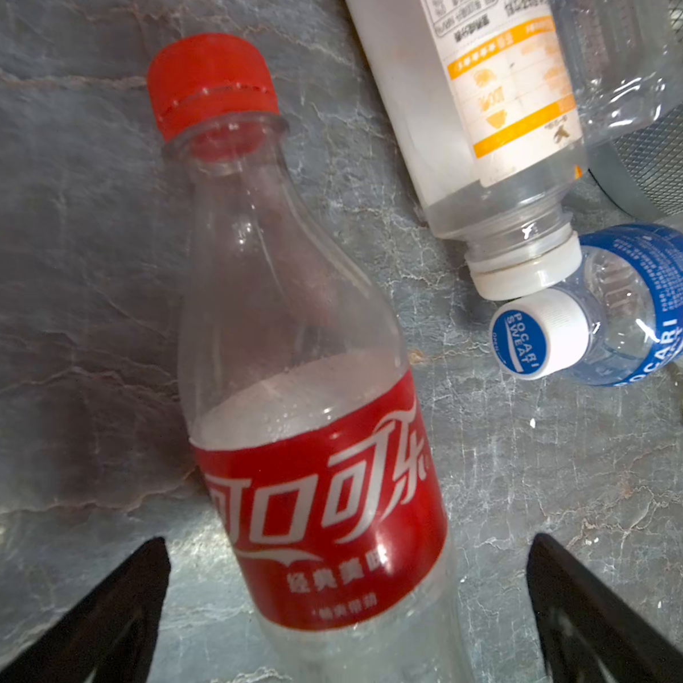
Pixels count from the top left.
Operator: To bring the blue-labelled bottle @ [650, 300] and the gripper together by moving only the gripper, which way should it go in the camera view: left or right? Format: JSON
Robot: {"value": "right"}
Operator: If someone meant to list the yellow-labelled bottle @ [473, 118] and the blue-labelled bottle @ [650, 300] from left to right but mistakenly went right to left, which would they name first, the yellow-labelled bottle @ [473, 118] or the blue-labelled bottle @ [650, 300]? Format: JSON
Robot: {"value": "the blue-labelled bottle"}
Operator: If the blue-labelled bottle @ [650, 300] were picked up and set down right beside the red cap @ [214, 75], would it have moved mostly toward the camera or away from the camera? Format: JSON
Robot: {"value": "toward the camera"}
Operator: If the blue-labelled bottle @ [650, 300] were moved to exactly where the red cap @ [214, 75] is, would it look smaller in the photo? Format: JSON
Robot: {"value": "no"}
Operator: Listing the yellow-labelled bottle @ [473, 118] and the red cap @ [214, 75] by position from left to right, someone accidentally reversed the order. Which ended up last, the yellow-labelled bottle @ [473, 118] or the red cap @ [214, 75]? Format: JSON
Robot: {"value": "the red cap"}
